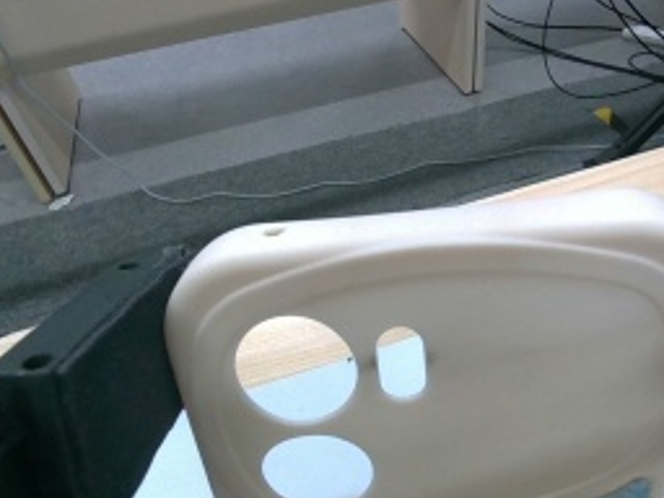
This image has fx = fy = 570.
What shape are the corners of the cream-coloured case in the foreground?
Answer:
Rounded
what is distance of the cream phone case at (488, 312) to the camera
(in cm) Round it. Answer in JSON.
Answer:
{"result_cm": 8}
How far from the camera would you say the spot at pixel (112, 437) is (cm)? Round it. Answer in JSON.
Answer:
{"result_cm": 7}
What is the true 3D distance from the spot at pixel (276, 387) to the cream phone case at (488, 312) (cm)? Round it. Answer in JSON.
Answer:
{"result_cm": 19}
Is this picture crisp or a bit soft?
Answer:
It looks a bit soft, with little fine detail.
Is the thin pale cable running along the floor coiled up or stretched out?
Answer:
Stretched out
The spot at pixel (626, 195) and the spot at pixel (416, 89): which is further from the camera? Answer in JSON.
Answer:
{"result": "spot at pixel (416, 89)"}
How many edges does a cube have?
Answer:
Twelve
